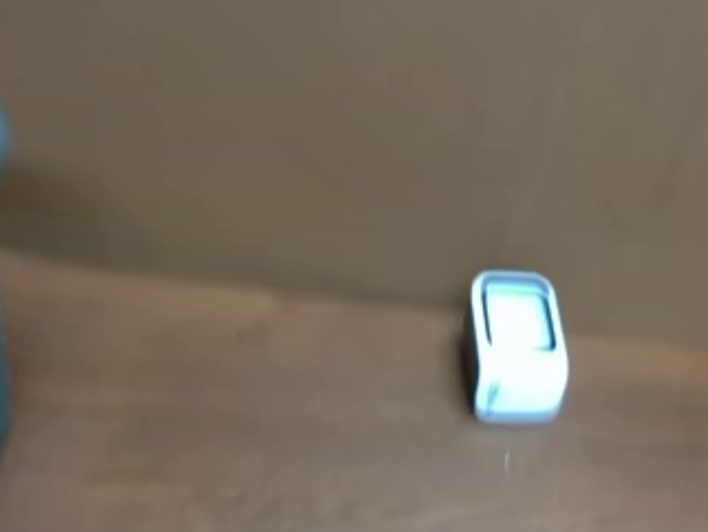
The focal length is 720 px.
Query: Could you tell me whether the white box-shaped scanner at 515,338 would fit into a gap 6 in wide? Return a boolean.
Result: true
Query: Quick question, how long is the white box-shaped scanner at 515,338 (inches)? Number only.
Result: 5.7
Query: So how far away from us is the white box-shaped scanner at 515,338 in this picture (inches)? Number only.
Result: 26.3
